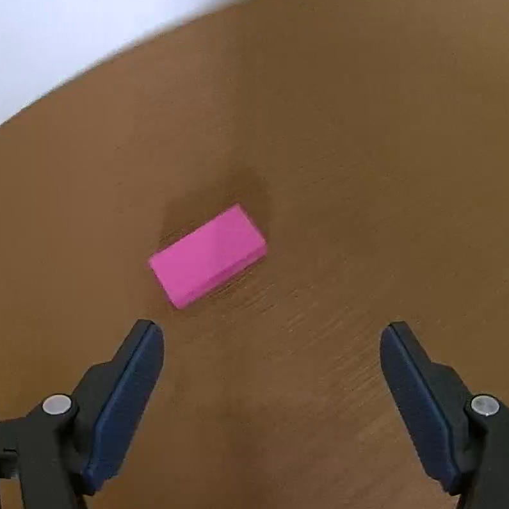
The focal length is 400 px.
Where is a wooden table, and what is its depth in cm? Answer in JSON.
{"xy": [341, 110], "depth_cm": 28.7}
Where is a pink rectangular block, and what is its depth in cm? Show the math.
Location: (207, 255)
Endpoints: (161, 286), (257, 227)
Apparent size = sqrt((257 - 161)^2 + (286 - 227)^2) = 113 px
True size ≈ 6.7 cm
Depth = focal length * true size / apparent size = 400 * 6.7 / 113 = 23.7 cm
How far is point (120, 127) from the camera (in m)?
0.299
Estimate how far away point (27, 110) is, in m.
0.319
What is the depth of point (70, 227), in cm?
25.8
